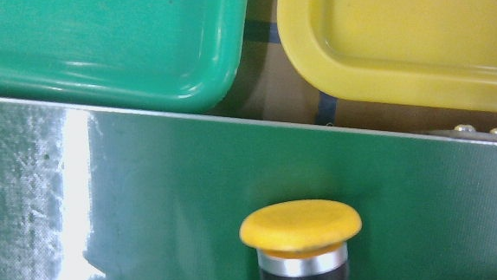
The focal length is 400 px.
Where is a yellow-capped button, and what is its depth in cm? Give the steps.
Position in the image: (306, 225)
Edges: (241, 226), (360, 226)
Size in pixels = 360 - 241 = 119 px
Real size ~ 4.0 cm
Depth = focal length * real size / size in pixels = 400 * 4.0 / 119 = 13.4 cm
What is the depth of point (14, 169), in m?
0.141
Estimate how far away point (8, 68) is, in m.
0.188
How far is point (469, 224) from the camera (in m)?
0.154
